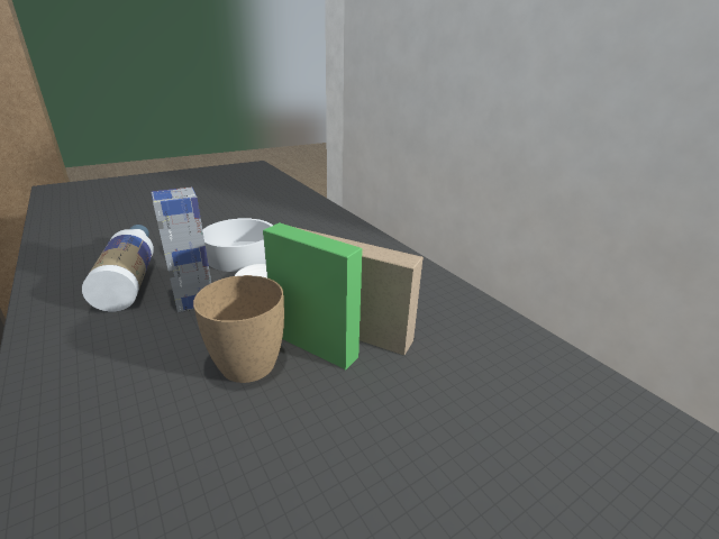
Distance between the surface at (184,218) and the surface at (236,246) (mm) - 133 millimeters
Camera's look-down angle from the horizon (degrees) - 29 deg
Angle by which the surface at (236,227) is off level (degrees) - 88 deg
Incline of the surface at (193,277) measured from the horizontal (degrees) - 90 deg
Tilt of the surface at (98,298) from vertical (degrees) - 0 deg
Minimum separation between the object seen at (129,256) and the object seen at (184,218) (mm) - 38 millimeters
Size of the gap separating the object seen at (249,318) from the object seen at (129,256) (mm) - 154 millimeters
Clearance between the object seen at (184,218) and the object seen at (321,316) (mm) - 108 millimeters
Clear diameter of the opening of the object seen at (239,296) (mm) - 83 millimeters
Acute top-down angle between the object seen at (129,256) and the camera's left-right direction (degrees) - 75 deg
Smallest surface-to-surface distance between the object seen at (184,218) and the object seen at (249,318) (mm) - 93 millimeters
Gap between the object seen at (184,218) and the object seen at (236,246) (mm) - 52 millimeters
